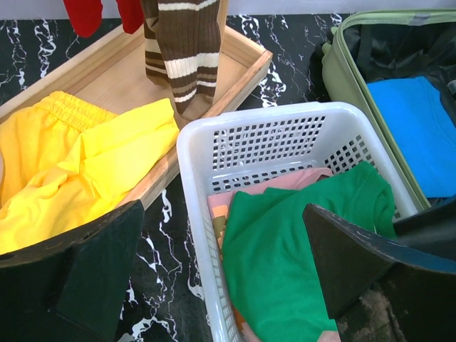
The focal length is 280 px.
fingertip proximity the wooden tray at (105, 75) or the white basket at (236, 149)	The white basket.
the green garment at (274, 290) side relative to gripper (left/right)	Right.
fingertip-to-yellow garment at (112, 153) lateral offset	Left by 14 centimeters.
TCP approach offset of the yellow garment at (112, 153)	16 centimeters.
